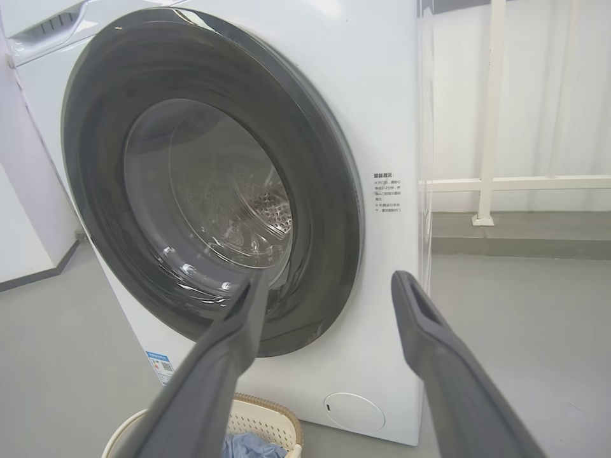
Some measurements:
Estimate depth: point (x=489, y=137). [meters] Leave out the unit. 1.076
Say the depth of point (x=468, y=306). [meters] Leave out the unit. 0.873
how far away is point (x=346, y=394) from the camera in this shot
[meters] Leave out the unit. 0.514
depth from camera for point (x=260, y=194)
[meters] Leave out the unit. 0.467
